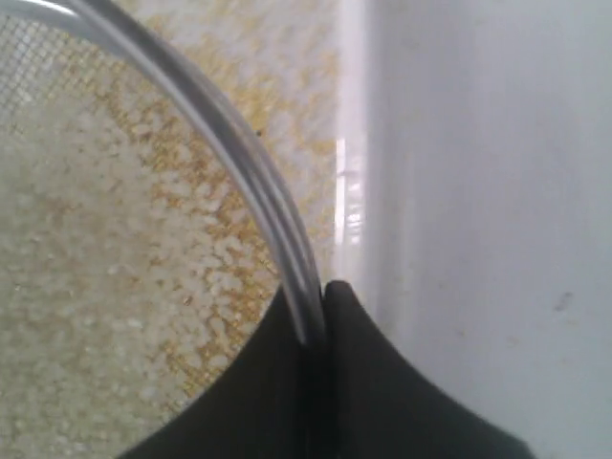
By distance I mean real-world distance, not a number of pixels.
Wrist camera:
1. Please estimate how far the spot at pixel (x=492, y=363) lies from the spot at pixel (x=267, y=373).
About 10.9 cm apart.
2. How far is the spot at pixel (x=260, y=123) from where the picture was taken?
Roughly 17.9 cm from the viewpoint.
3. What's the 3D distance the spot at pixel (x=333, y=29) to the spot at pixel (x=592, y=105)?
It comes to 8.9 cm.
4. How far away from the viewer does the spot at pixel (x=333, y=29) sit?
17.1 cm from the camera.
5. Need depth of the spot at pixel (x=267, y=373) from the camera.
Roughly 8.1 cm from the viewpoint.
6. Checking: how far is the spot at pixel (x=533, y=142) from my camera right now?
It's about 15.4 cm away.
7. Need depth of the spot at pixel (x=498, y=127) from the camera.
Approximately 15.7 cm.
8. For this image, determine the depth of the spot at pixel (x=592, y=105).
It's 14.9 cm away.
